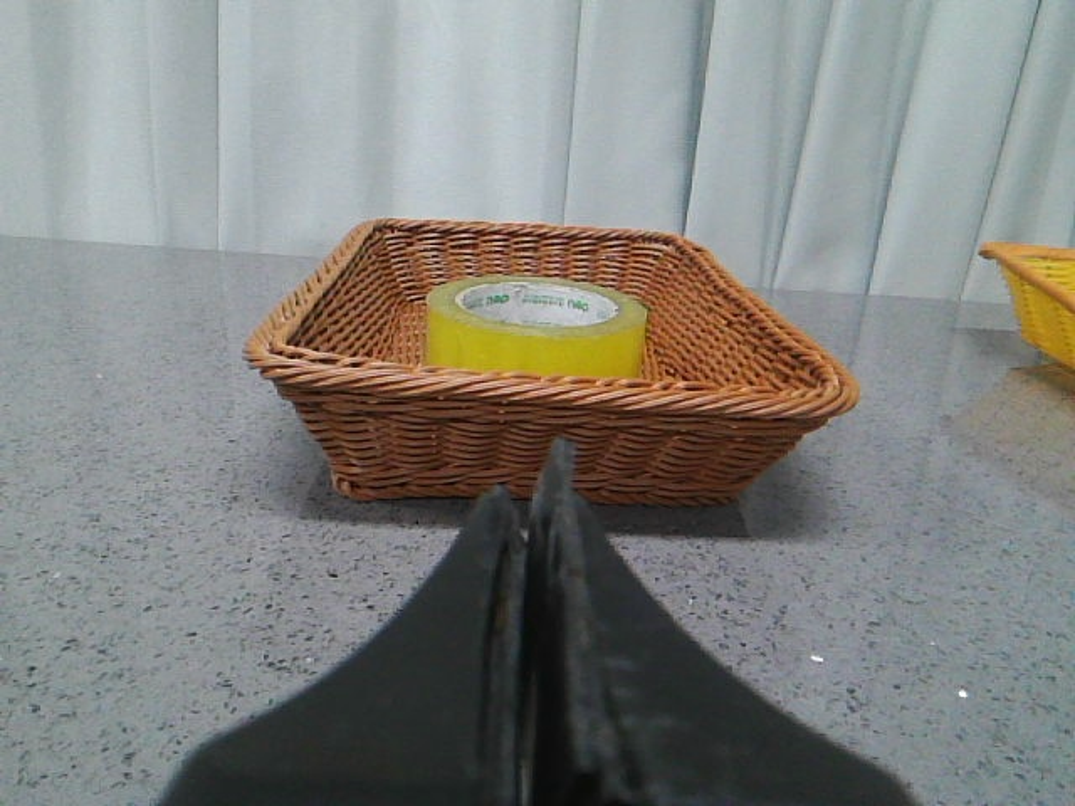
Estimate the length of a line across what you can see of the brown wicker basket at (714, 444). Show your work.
Real size: about 23.7 cm
Edges: (245, 357), (842, 367)
Apparent size = sqrt((842 - 245)^2 + (367 - 357)^2) = 597 px
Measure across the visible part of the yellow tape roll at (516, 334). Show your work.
Real size: about 10.3 cm
Edges: (427, 319), (644, 331)
Apparent size = sqrt((644 - 427)^2 + (331 - 319)^2) = 217 px
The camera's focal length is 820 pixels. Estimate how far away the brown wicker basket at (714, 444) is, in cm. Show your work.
Depth = focal length * real size / apparent size = 820 * 23.7 / 597 = 32.6 cm
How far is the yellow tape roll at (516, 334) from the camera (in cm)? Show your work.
Depth = focal length * real size / apparent size = 820 * 10.3 / 217 = 38.9 cm
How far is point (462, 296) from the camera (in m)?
0.418
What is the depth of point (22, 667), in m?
0.237
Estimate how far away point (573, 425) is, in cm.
31.0
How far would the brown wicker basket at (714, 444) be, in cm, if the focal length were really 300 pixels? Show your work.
Depth = focal length * real size / apparent size = 300 * 23.7 / 597 = 11.9 cm
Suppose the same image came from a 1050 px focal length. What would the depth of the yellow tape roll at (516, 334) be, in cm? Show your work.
Depth = focal length * real size / apparent size = 1050 * 10.3 / 217 = 49.8 cm
